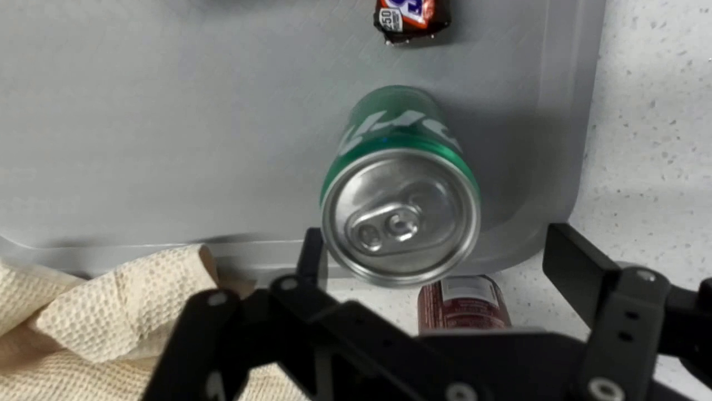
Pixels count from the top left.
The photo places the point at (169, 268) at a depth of 238 mm.
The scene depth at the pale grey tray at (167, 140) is 248 mm.
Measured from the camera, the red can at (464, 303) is 237 mm away.
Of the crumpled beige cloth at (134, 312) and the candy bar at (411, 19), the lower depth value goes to the candy bar.
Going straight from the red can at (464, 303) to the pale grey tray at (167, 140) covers 203 mm.
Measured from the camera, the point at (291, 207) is 261 mm away.
